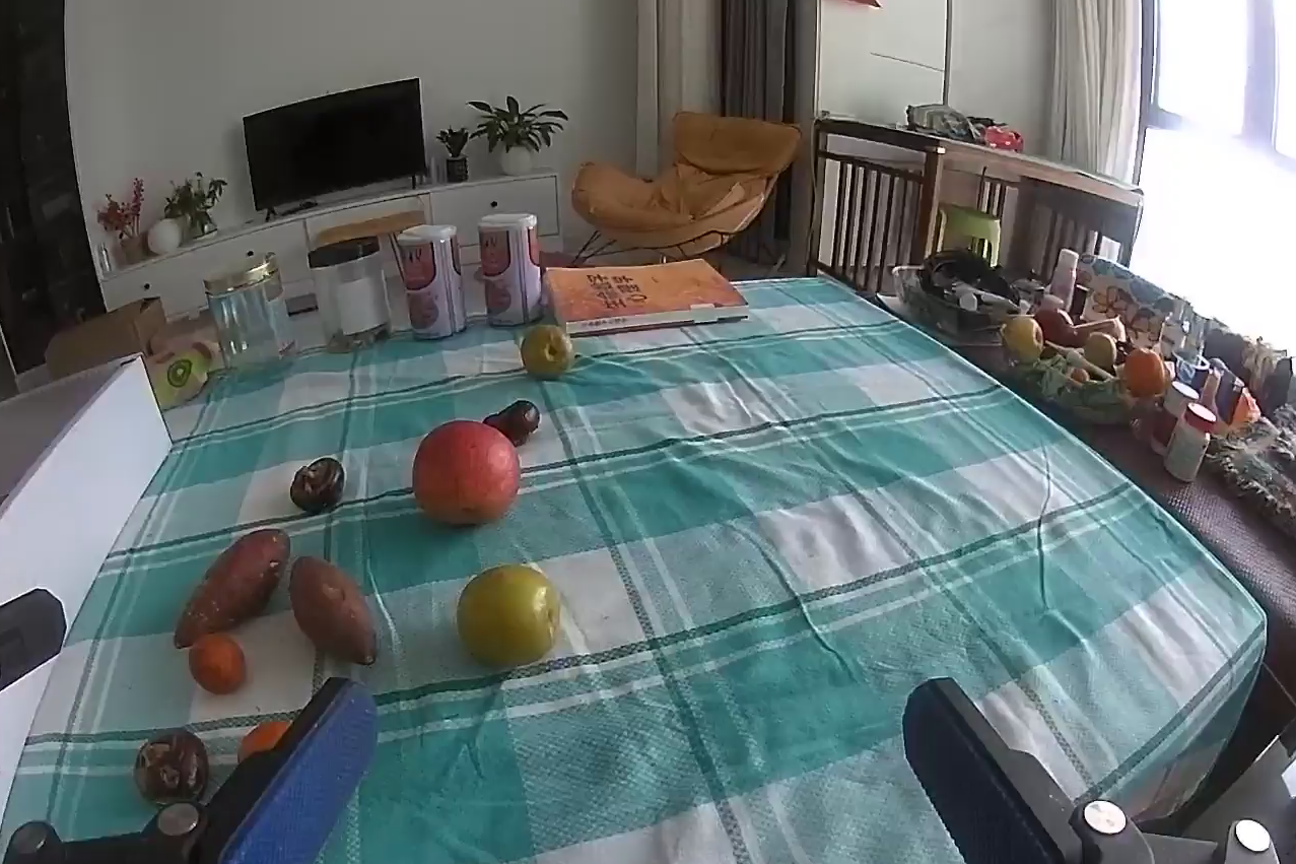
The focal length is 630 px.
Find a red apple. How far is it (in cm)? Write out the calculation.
Pixel: (466, 466)
Edges: (412, 473), (519, 473)
Size in the image = 519 − 412 = 107 px
Physical size ≈ 6.5 cm
Distance from the camera = focal length × physical size / size in the image = 630 × 6.5 / 107 = 38.3 cm
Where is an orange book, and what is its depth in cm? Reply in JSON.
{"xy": [590, 301], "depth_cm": 64.8}
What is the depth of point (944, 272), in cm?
85.6
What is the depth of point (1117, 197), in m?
1.82
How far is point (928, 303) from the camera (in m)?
0.83
